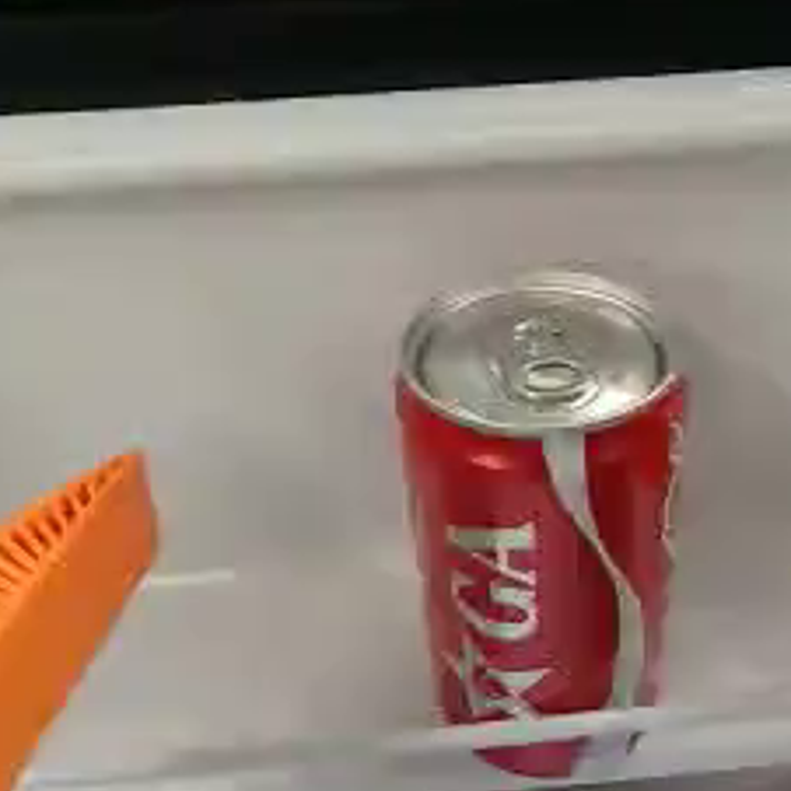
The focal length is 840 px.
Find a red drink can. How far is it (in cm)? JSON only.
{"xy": [540, 390], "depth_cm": 15.0}
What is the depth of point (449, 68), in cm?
16.4
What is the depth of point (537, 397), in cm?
14.8
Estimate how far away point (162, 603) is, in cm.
22.5
